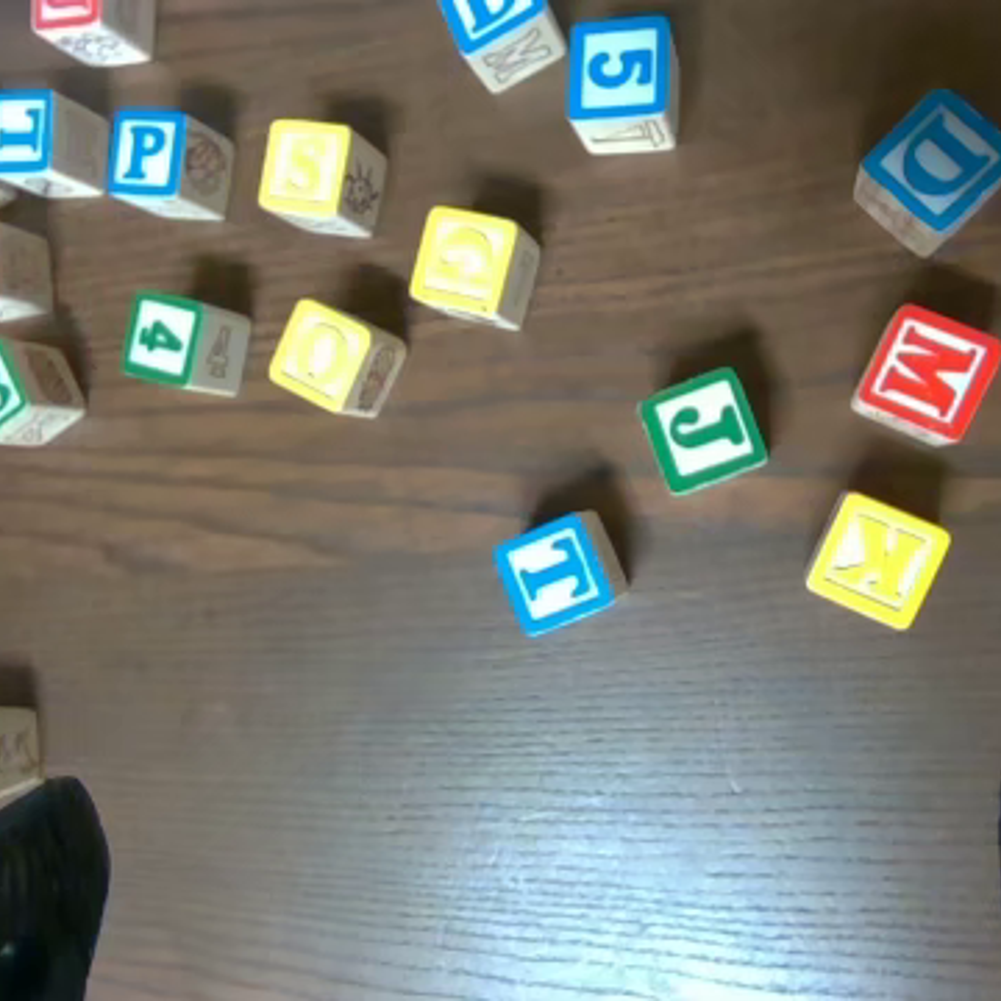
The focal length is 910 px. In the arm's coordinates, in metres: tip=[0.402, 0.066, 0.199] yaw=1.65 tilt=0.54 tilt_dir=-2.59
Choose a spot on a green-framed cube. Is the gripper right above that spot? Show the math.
Green-framed cube: pixel (699, 426)
Spot straight below the gripper: (699, 631)
Offset right in the picture ≈ 0.003 m
Offset up in the picture ≈ 0.063 m
Picture right, in the arm's axes = (cos(yaw), sin(yaw)) = (cos(1.65), sin(1.65)) = (-0.079, 0.997)
Picture up, in the arm's axes = (-sin(yaw), cos(yaw)) = (-0.997, -0.079)
Move = offset right × picture right + offset up × picture up = 0.003 × (-0.079, 0.997) + 0.063 × (-0.997, -0.079) = (-0.063, -0.002) m
Goal = tip + move = (0.402, 0.066) + (-0.063, -0.002) = (0.339, 0.064) m
Distance to move = √((-0.063)² + (-0.002)²) = 0.063 m
Lined up (within 0.02 m)? 0.063 ≥ 0.02, so no
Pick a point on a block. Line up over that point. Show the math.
Block: pixel (941, 165)
Spot straight below the gripper: (699, 631)
Offset right in the picture ≈ 0.070 m
Offset up in the picture ≈ 0.133 m
Picture right, in the arm's axes = (cos(yaw), sin(yaw)) = (cos(1.65), sin(1.65)) = (-0.079, 0.997)
Picture up, in the arm's axes = (-sin(yaw), cos(yaw)) = (-0.997, -0.079)
Move = offset right × picture right + offset up × picture up = 0.070 × (-0.079, 0.997) + 0.133 × (-0.997, -0.079) = (-0.138, 0.059) m
Goal = tip + move = (0.402, 0.066) + (-0.138, 0.059) = (0.264, 0.125) m
Distance to move = √((-0.138)² + 0.059²) = 0.150 m
Lined up to begin with (within 0.02 m)? 0.150 ≥ 0.02, so no
